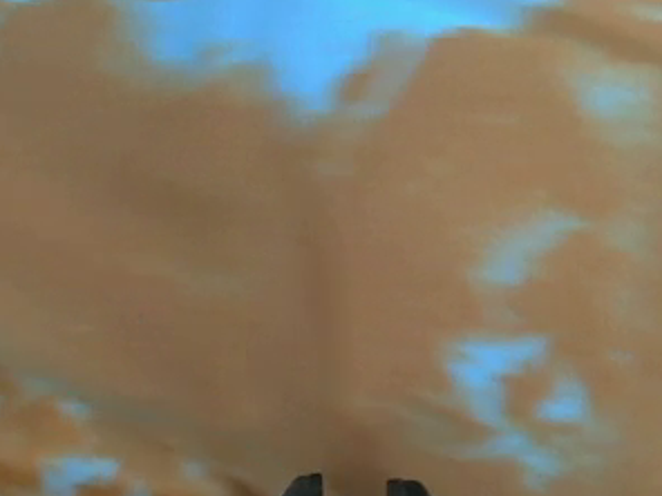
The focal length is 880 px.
In this photo, does the spot at (x=150, y=226) lie less than 8 centimeters from the point the shot was taken from? Answer yes or no. -> No.
Determine whether the spot at (x=164, y=287) is located at a distance greater than 30 centimeters from the camera. Answer yes or no. -> No.
Not the pixel distance, the real one: how far is the spot at (x=558, y=246) from the spot at (x=381, y=231), in centimetres? Number only. -> 3.6
Range to the spot at (x=558, y=246), in centimetres? Number only. -> 17.8
the depth at the spot at (x=296, y=260), in centimetres? Number only. -> 18.2
What's the length of the vector from the spot at (x=150, y=226) to the spot at (x=296, y=260), in centimetres? Number only. -> 3.1
